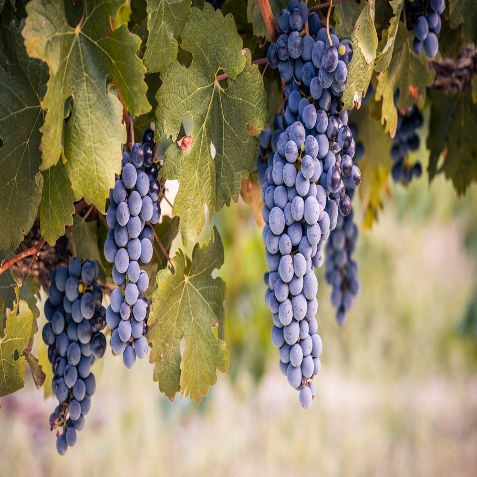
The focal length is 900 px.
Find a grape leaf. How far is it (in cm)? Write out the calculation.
Position in the image: (211, 117)
Edge pixels: (195, 237), (218, 10)
Size in pixels = √((218 - 195)² + (237 - 10)²) = 228 px
Actual size ≈ 14.9 cm
Depth = focal length · actual size / size in pixels = 900 · 14.9 / 228 = 58.8 cm
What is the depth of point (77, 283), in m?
0.63
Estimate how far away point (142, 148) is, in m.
0.57
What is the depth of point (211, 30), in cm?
58.2
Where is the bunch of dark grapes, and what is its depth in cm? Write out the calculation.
Position in the image: (294, 255)
Edge pixels: (294, 123), (304, 406)
Size in pixels = √((304 - 294)² + (406 - 123)²) = 283 px
Actual size ≈ 17.6 cm
Depth = focal length · actual size / size in pixels = 900 · 17.6 / 283 = 56.0 cm
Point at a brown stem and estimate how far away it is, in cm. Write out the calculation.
Position in the image: (126, 120)
Edge pixels: (117, 83), (130, 151)
Size in pixels = √((130 - 117)² + (151 - 83)²) = 69 px
Actual size ≈ 4.5 cm
Depth = focal length · actual size / size in pixels = 900 · 4.5 / 69 = 58.7 cm
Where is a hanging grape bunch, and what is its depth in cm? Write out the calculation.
Position in the image: (131, 247)
Edge pixels: (125, 366), (146, 129)
Size in pixels = √((146 - 125)² + (366 - 129)²) = 238 px
Actual size ≈ 15.0 cm
Depth = focal length · actual size / size in pixels = 900 · 15.0 / 238 = 56.7 cm
